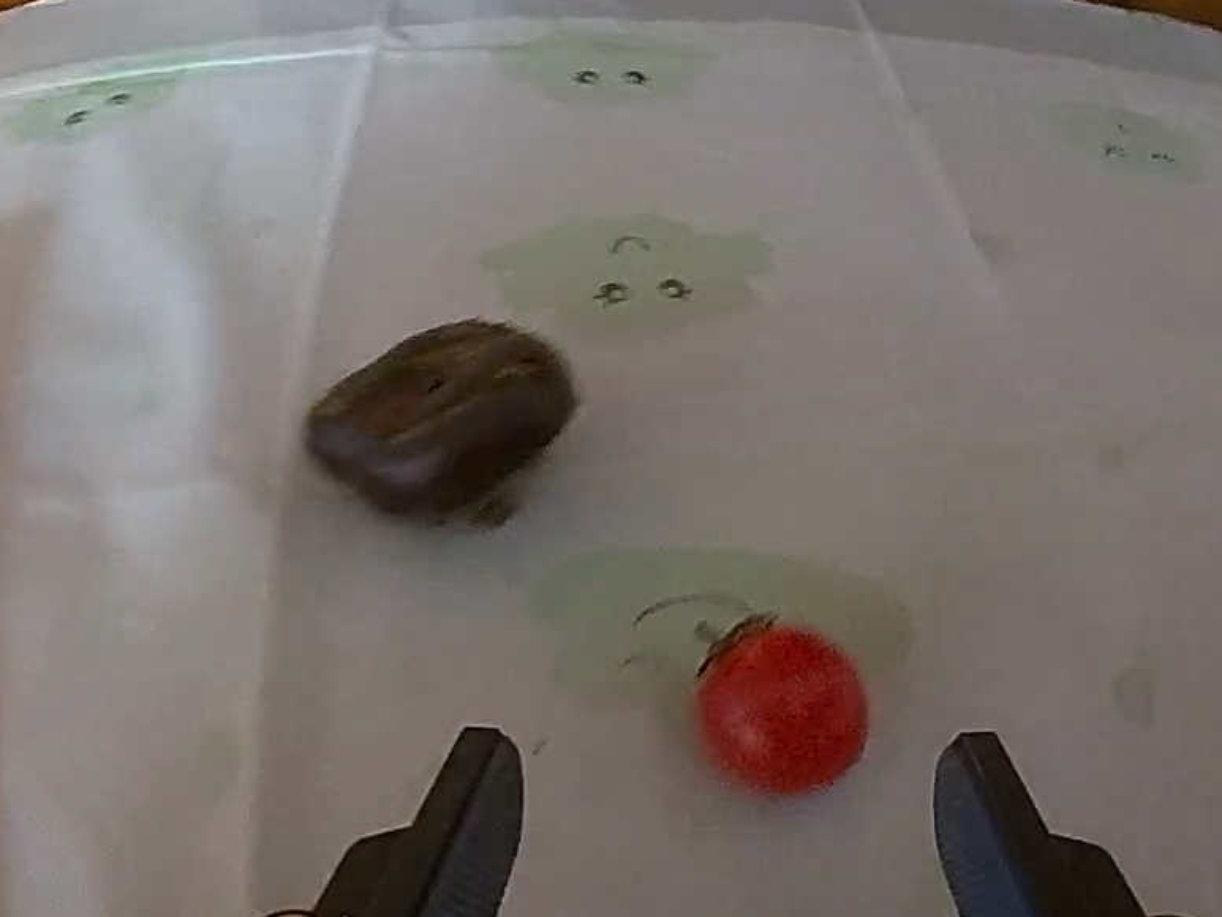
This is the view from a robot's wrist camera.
Width-wise, the dark brown fruit at [437, 422] comes in at 1.7 in.
The depth at the dark brown fruit at [437, 422] is 6.3 in.
